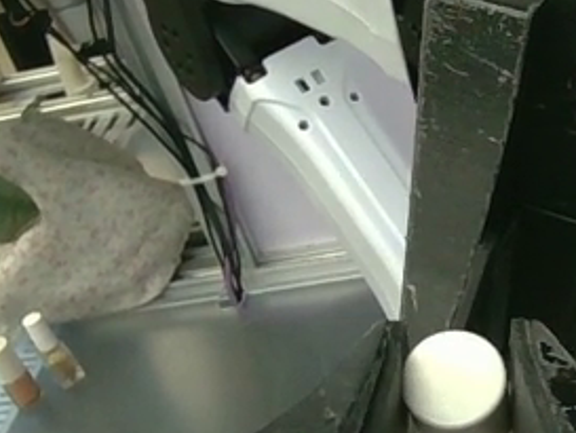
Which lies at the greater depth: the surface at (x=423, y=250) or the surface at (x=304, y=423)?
the surface at (x=423, y=250)
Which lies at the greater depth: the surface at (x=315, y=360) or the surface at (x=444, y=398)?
the surface at (x=315, y=360)
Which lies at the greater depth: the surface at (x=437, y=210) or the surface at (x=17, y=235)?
the surface at (x=17, y=235)
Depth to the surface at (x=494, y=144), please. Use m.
0.168 metres
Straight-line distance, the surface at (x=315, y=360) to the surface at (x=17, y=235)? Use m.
0.275 metres
